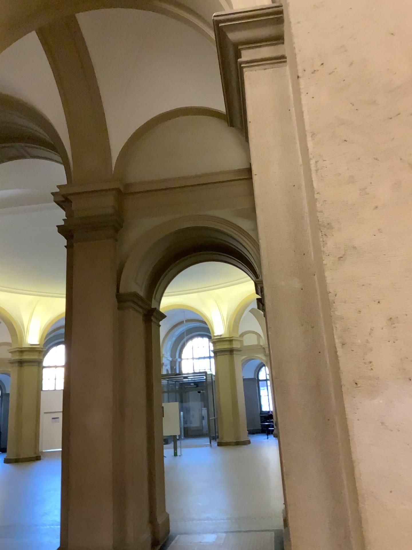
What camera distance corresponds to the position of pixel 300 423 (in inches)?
57.3

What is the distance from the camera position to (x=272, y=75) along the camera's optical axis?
1.80m

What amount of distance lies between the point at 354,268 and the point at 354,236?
103mm

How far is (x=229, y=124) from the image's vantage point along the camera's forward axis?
212 centimetres

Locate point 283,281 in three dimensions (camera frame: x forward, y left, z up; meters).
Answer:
(1.58, -0.27, -0.04)

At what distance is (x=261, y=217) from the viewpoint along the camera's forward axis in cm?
167

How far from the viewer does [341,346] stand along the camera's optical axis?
131cm

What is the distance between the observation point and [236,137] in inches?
83.7

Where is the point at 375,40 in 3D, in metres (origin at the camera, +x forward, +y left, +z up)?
(1.57, -0.59, 0.78)

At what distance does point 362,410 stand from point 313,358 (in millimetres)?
262

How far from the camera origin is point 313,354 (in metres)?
1.50

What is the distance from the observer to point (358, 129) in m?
1.49

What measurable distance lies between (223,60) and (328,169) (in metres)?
0.78

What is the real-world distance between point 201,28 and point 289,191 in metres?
0.85

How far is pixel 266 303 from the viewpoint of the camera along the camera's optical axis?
61.5 inches

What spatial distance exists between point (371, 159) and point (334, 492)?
1.01m

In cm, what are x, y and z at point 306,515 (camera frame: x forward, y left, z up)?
(140, -31, -76)

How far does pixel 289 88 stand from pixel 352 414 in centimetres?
119
